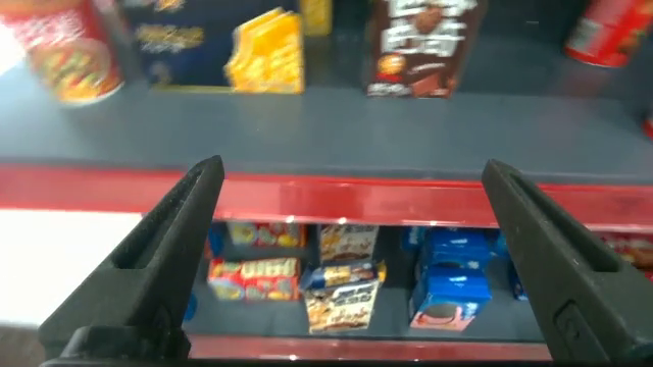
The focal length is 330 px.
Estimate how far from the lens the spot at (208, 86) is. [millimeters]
344 millimeters or so.
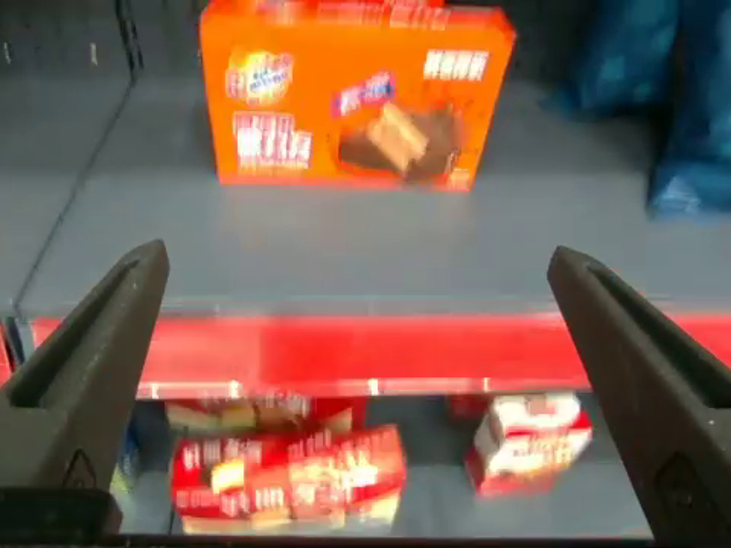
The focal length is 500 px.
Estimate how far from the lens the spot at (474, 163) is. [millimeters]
367 millimeters or so.
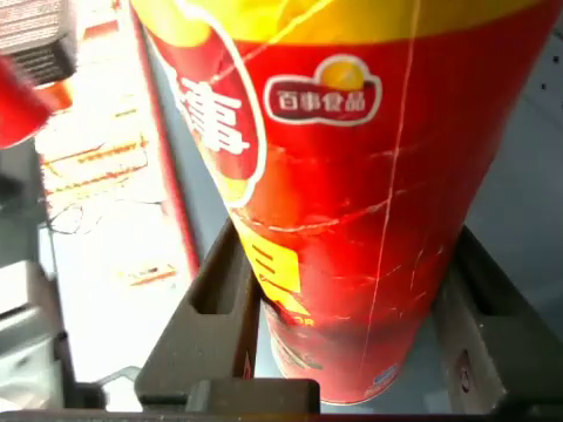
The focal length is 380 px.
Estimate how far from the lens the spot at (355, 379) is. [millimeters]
117 millimeters or so.
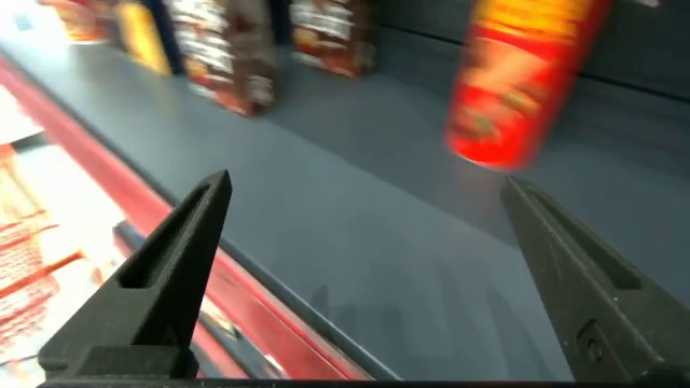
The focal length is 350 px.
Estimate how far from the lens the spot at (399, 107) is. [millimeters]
393 millimeters or so.
